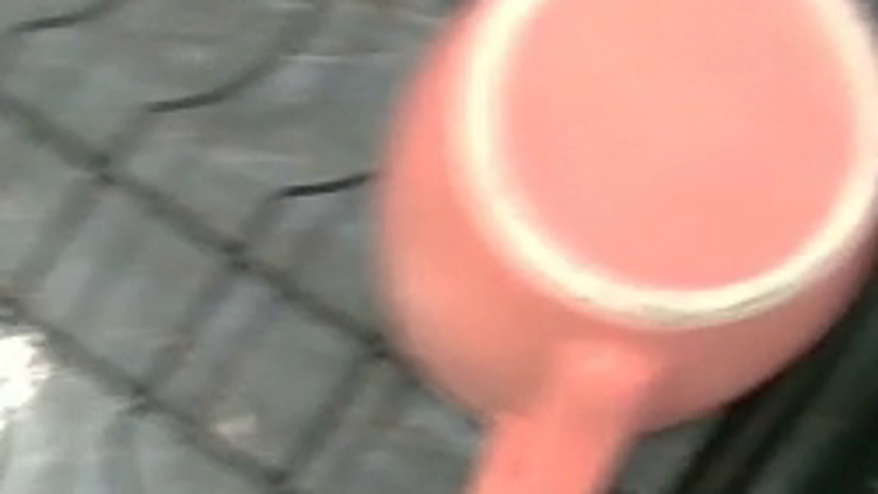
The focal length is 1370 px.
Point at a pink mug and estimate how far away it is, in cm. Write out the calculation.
Position in the image: (638, 180)
Edge pixels: (427, 59), (742, 391)
Size in pixels = √((742 − 427)² + (391 − 59)²) = 458 px
Actual size ≈ 6.5 cm
Depth = focal length × actual size / size in pixels = 1370 × 6.5 / 458 = 19.4 cm
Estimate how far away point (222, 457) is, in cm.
31.4
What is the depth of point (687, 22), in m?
0.185
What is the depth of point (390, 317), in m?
0.313
